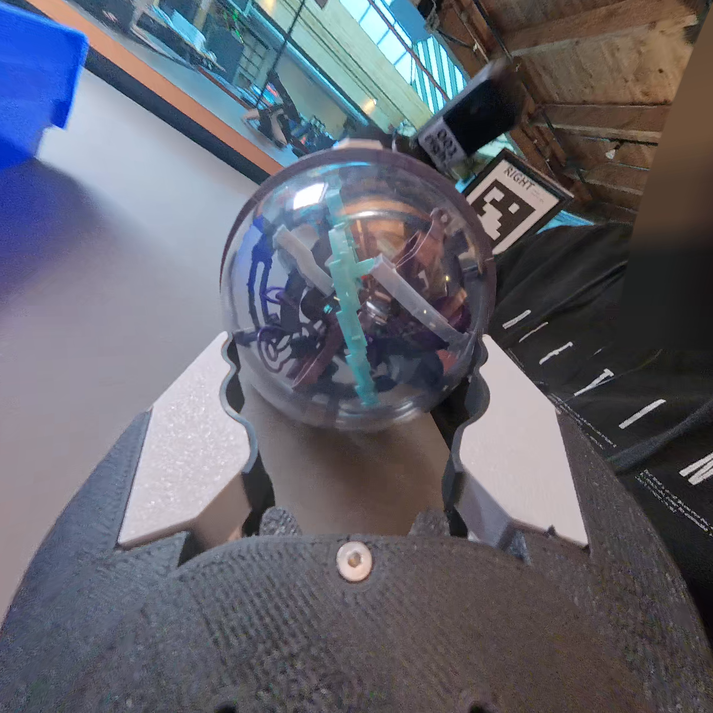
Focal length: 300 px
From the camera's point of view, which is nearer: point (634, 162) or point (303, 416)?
point (303, 416)
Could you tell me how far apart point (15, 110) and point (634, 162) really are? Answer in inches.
about 246.1 in
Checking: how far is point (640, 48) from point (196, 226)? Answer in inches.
about 198.3 in
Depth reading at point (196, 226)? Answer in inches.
about 13.4 in
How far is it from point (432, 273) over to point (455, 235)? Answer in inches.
about 0.8 in
